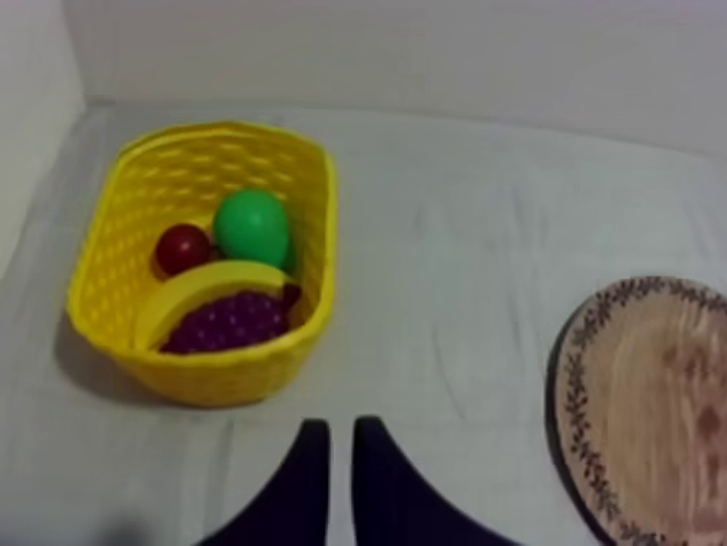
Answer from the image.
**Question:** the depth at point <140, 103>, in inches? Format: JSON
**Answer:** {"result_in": 25.3}

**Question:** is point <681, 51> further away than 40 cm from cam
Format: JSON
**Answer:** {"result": true}

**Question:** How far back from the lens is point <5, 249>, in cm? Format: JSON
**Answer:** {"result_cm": 47.7}

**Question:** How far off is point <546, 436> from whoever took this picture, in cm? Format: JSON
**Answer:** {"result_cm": 41.7}

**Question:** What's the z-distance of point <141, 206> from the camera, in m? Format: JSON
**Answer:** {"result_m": 0.447}

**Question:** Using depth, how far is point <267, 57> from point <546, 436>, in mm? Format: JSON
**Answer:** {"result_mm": 487}

